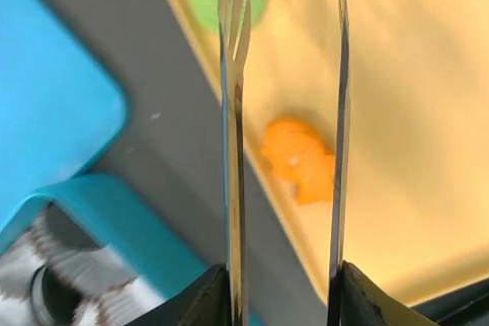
The separation between the fingertips and the tray at (471, 184) measures 153mm.
